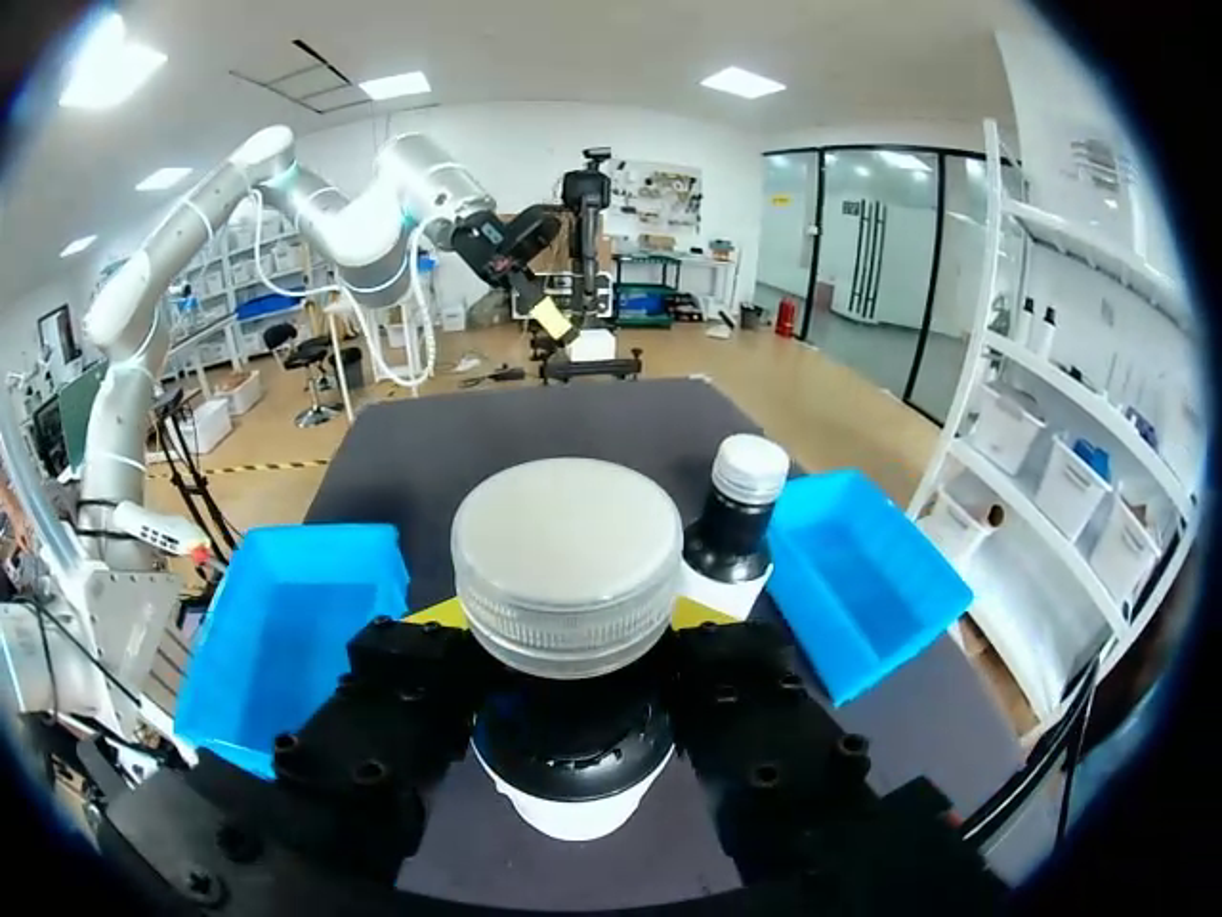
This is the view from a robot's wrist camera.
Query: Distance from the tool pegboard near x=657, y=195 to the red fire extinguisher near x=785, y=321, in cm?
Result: about 202.9 centimeters
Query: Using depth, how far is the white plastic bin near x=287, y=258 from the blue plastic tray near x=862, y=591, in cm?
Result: about 455.1 centimeters
